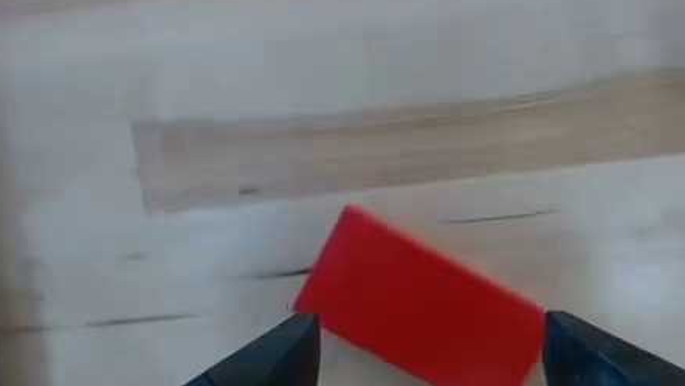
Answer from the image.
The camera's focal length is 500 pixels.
The small red rectangular wooden block is approximately 2.9cm in width.
Measured end to end, the small red rectangular wooden block is approximately 6.0cm.
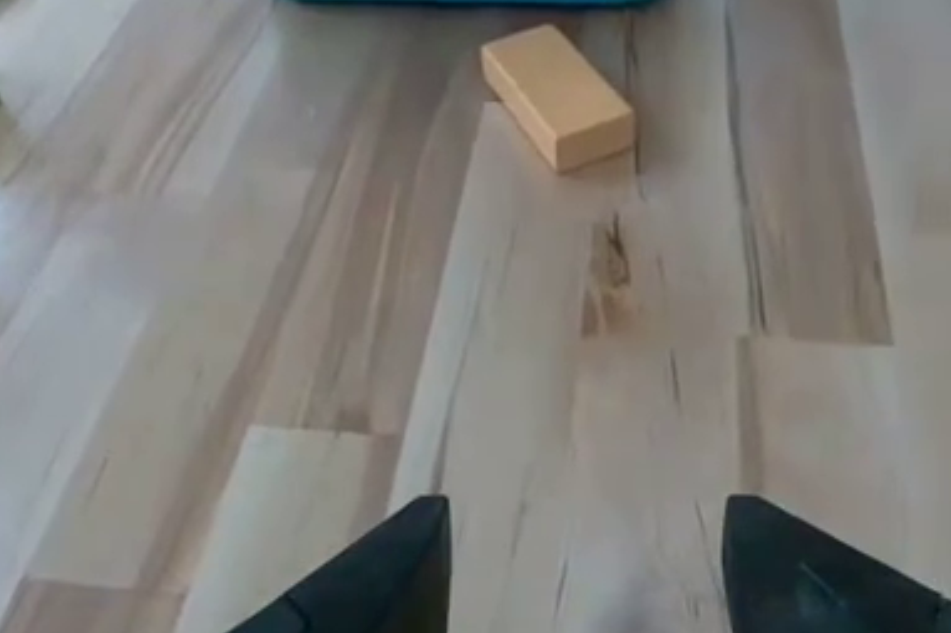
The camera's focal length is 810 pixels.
The tan block is approximately 3.3cm in width.
